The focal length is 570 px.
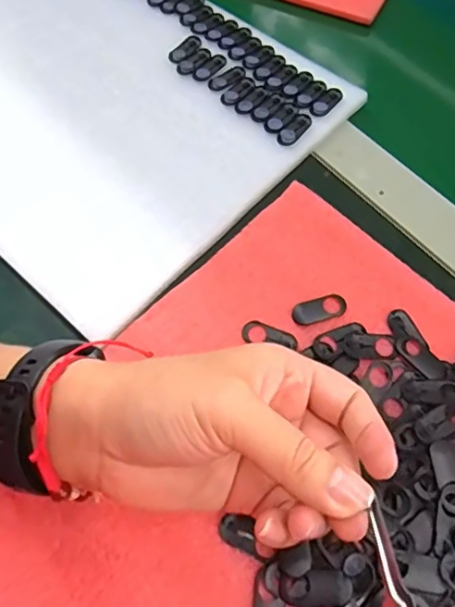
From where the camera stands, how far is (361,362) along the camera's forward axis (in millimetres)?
313

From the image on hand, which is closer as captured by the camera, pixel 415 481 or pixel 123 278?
pixel 415 481

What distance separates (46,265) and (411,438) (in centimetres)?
23.0

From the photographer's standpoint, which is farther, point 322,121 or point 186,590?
point 322,121

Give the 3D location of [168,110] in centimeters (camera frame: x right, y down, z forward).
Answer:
(-4.3, -14.1, 40.4)

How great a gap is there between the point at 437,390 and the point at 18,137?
323 millimetres

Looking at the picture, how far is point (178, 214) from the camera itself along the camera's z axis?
0.363 m

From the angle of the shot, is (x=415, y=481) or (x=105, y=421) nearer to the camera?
(x=105, y=421)

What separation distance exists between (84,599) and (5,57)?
36.8cm

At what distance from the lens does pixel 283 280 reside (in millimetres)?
343

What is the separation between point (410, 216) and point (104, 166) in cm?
20.9

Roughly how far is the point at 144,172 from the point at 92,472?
20.4 cm

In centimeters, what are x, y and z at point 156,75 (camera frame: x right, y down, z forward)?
(-5.5, -17.6, 42.2)

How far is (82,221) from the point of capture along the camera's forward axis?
0.367 m

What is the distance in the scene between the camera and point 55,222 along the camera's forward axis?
371 mm

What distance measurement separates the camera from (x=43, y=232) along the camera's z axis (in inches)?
14.51

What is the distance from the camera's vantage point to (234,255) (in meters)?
0.353

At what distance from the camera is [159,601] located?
283mm

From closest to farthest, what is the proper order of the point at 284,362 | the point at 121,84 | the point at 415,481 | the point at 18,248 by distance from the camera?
the point at 284,362 → the point at 415,481 → the point at 18,248 → the point at 121,84

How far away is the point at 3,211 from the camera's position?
14.97 inches

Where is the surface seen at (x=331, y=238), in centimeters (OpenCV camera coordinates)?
(6.6, -4.1, 35.1)

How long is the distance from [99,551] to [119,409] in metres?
0.098

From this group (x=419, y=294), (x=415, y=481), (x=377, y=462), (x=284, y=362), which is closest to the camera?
(x=377, y=462)
